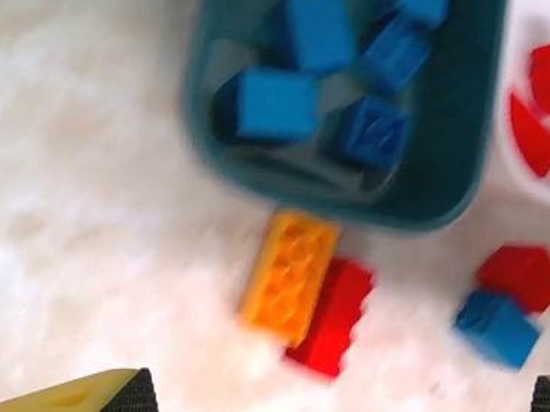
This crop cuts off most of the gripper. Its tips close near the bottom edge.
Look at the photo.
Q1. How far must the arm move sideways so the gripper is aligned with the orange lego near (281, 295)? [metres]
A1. Left: 0.032 m

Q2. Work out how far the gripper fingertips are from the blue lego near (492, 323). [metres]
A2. 0.282 m

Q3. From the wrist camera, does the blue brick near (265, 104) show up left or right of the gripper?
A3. Left

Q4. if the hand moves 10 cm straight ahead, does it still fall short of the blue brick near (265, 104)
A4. Yes

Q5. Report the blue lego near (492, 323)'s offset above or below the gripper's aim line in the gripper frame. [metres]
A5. Down: 0.158 m

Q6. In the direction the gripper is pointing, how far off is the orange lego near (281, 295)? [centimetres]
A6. 18.1 cm

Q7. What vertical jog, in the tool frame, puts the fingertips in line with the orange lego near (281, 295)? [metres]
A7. Down: 0.113 m

